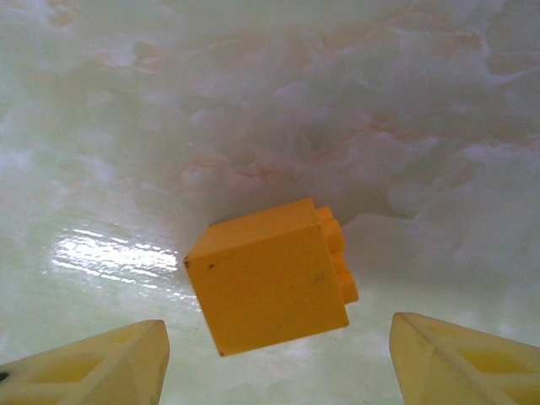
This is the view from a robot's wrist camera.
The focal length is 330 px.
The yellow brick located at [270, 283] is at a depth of 0.088 m.
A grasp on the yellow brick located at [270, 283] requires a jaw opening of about 0.043 m.
